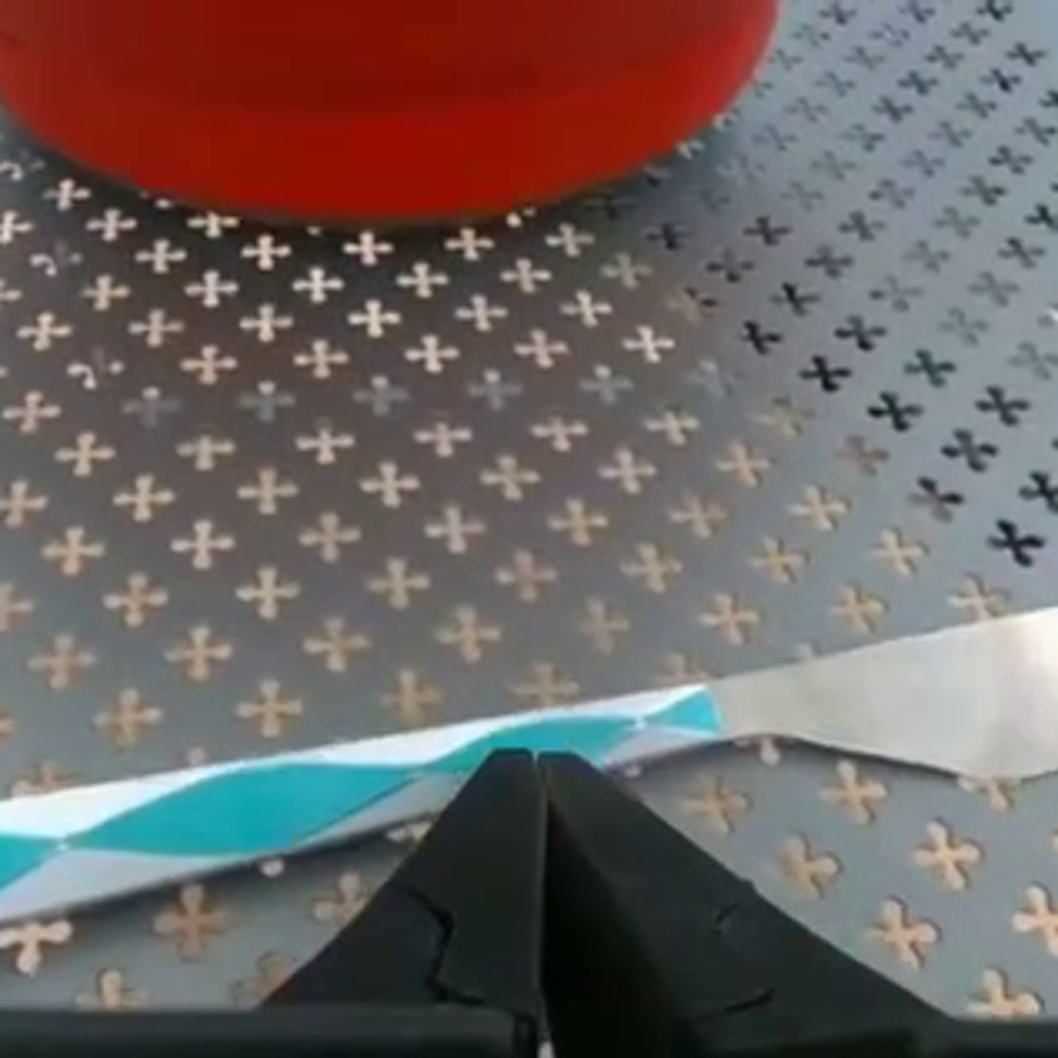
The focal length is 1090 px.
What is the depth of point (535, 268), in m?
0.170
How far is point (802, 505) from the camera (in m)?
0.143
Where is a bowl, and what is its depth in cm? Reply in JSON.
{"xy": [358, 95], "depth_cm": 14.7}
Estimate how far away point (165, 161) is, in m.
0.159
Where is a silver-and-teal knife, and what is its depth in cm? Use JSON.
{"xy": [265, 812], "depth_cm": 11.5}
